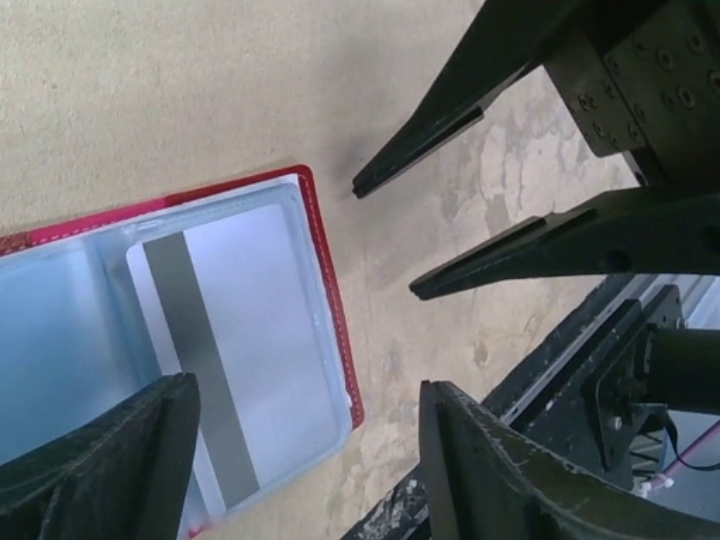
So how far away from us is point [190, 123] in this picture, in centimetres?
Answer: 19.3 centimetres.
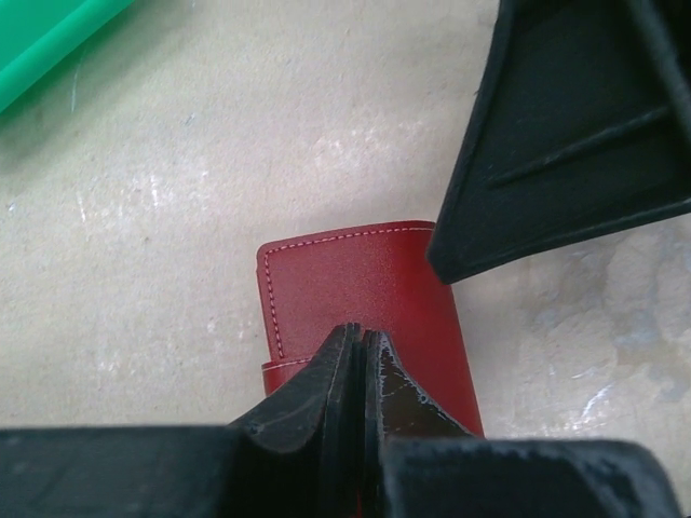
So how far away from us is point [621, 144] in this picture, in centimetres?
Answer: 11.0 centimetres.
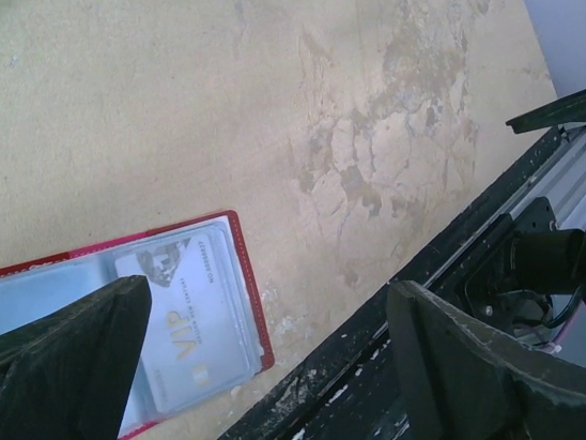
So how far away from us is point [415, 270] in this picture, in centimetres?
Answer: 39.9 centimetres.
